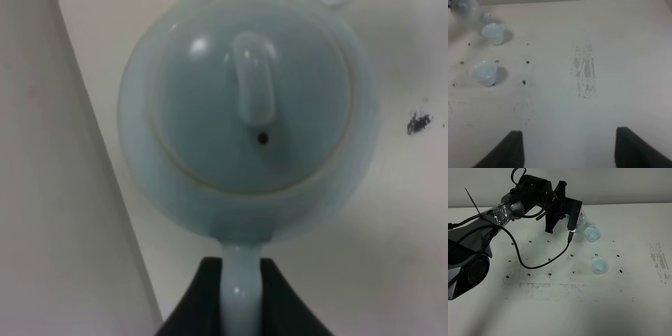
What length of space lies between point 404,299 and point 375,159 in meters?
0.069

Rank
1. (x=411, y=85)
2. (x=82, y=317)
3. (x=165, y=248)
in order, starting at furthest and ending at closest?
(x=82, y=317), (x=165, y=248), (x=411, y=85)

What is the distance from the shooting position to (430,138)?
0.593 ft

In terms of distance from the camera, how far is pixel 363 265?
211 millimetres

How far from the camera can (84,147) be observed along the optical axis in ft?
1.046

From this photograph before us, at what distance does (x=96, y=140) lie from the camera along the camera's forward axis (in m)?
0.309

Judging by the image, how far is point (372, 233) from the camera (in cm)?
20.5

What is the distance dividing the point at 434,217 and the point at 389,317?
57mm

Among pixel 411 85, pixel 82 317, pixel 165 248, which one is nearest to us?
pixel 411 85

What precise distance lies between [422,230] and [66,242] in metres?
0.279

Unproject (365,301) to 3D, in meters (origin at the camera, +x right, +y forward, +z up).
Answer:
(0.071, 0.215, -0.067)

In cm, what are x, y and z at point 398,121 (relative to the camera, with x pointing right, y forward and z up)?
(7.5, 18.6, 2.0)

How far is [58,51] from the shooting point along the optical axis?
1.026 ft

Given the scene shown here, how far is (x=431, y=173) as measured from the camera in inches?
7.22

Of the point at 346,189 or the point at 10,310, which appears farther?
the point at 10,310

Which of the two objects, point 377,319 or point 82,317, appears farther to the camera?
point 82,317

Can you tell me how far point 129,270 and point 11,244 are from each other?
0.107 meters

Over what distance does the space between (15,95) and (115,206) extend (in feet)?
0.432

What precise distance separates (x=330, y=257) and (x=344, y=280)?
1.4 centimetres

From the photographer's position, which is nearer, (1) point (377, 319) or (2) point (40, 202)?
(1) point (377, 319)

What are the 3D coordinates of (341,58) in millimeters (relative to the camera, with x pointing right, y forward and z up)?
(52, 191, 49)

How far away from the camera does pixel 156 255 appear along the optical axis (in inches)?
11.78

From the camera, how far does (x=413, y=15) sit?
0.174 metres
